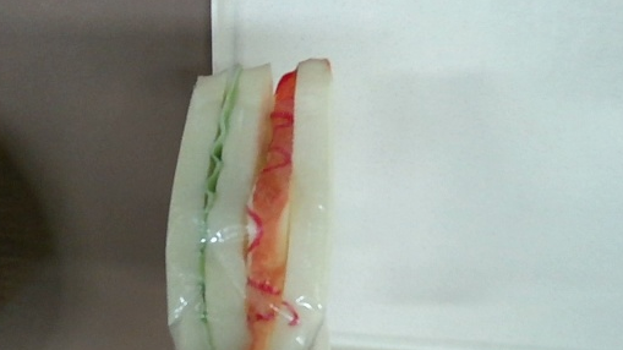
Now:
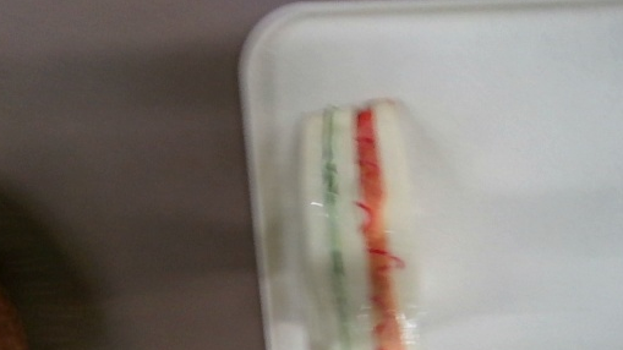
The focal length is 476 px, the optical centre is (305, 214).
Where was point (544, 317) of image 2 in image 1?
[480, 269]
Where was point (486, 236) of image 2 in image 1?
[432, 185]
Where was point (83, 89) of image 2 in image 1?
[48, 3]
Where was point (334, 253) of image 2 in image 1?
moved
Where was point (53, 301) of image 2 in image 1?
[4, 223]
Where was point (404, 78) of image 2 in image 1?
[366, 21]
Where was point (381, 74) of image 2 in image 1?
[344, 14]
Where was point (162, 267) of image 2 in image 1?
[117, 194]
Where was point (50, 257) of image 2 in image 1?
[4, 176]
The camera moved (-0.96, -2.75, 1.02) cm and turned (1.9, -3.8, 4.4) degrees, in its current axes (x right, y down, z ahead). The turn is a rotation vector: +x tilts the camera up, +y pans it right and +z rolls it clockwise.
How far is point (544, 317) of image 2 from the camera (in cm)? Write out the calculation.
Match in image 1: (480, 269)
Lens distortion: small
Without the rotation = (480, 269) rotated by (-1.9, 3.8, -4.4) degrees = (522, 272)
Parallax in y = 272 − 317 = -45 px
Pixels from centre = 272 − 214 = 58 px
Depth = (focal length × move down − pixels from centre × move ahead) ÷ parallax = (476 × (-2.75) − 58 × 1.02) ÷ (-45) = (-1309 − 59.16) ÷ (-45) = -1368.16 ÷ (-45) = 30.4 cm
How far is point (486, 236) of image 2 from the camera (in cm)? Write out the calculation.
Match in image 1: (432, 185)
Lens distortion: small
Without the rotation = (432, 185) rotated by (-1.9, 3.8, -4.4) degrees = (464, 189)
Parallax in y = 189 − 236 = -47 px
Pixels from centre = 189 − 214 = -25 px
Depth = (focal length × move down − pixels from centre × move ahead) ÷ parallax = (476 × (-2.75) − (-25) × 1.02) ÷ (-47) = (-1309 − (-25.5)) ÷ (-47) = -1283.5 ÷ (-47) = 27.3 cm
